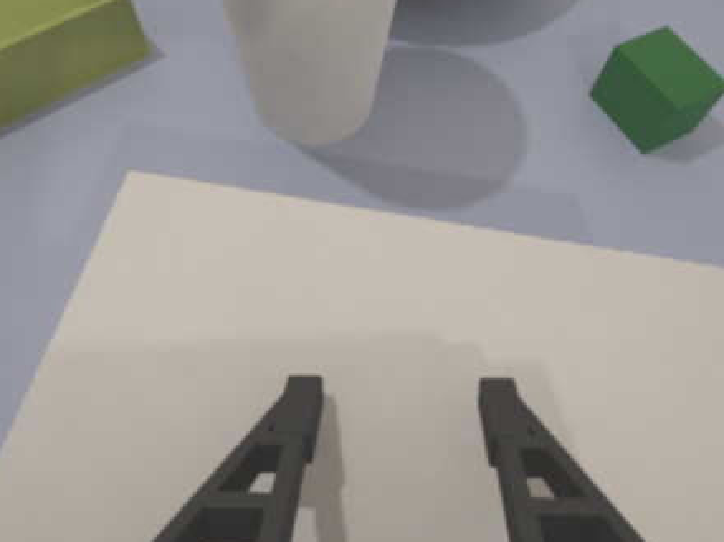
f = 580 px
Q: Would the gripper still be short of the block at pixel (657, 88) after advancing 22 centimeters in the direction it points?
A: No
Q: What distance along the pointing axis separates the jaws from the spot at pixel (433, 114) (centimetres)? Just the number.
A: 14.7
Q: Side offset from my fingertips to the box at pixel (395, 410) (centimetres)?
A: 0.1 to the left
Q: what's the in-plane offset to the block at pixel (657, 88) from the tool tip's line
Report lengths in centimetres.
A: 10.0 to the right, then 4.3 up
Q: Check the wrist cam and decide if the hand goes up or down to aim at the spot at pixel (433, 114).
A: up
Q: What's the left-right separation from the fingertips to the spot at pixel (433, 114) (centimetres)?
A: 1.4 to the right
